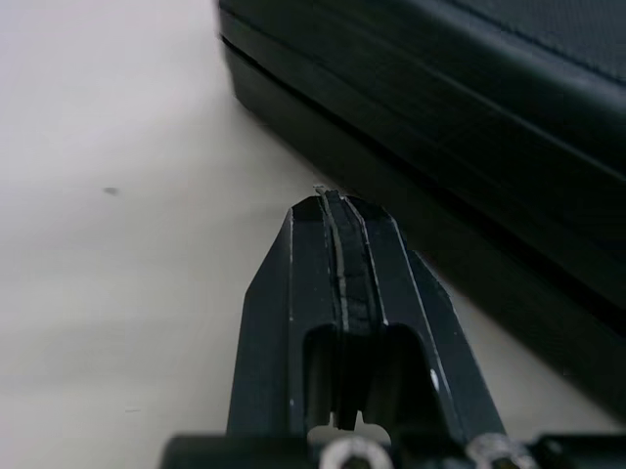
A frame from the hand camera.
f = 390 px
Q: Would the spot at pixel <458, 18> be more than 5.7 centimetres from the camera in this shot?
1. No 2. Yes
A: 2
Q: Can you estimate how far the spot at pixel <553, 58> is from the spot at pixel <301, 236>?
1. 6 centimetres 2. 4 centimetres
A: 1
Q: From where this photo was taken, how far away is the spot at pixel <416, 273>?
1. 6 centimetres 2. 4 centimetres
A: 1
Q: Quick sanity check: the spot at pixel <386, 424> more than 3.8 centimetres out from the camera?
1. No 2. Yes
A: 2
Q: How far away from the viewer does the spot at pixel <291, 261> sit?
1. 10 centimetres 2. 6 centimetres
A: 2
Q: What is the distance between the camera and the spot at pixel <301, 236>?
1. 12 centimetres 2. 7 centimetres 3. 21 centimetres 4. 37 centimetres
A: 2
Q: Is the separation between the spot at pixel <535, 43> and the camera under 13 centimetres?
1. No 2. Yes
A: 2
